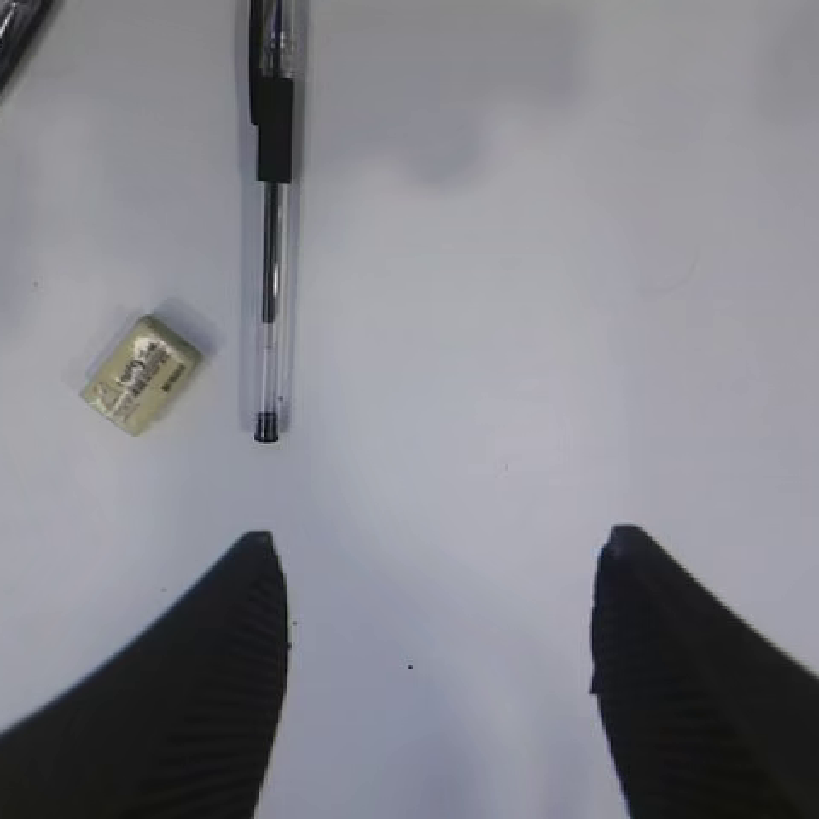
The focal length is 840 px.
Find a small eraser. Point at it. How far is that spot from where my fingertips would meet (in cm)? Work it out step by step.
Where the fingertips would meet: at (435, 552), depth ≈ 12.1 cm
Small eraser: at (151, 367), depth ≈ 26.1 cm
Forward = object depth − fingertip depth = 26.1 − 12.1 = 14.0 cm
Right of the fingertips ≈ -9.0 cm
Down from the fingertips ≈ -2.8 cm
Straight-line distance = √(forward² + right² + down²) = √(14.0² + (-9.0)² + (-2.8)²) = 16.9 cm
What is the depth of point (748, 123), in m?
0.255
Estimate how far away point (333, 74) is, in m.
0.252
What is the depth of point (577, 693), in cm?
30.2
